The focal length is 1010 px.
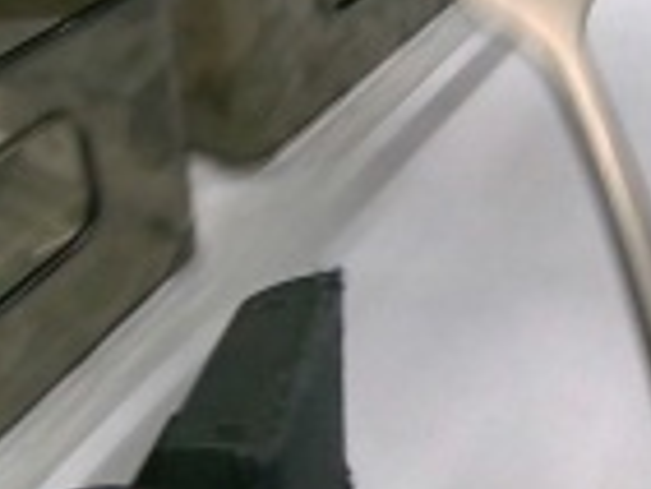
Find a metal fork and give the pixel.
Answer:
(648, 292)

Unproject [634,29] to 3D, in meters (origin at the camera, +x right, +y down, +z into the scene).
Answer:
(0.107, -0.074, 0.337)

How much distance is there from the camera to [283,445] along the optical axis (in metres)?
0.073

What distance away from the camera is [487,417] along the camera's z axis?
8.50 inches

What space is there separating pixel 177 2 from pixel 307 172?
0.057 m

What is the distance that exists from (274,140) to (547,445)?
0.378 feet

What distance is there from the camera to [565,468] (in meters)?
0.206

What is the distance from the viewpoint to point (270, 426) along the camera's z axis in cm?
7.4

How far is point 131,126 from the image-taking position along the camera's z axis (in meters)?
0.211

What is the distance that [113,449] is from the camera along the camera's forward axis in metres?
0.211

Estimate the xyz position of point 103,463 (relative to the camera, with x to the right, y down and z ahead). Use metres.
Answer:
(-0.044, 0.045, 0.208)

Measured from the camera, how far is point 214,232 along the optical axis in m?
0.260

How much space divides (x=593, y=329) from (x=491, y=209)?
4.8cm

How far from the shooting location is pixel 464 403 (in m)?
0.219
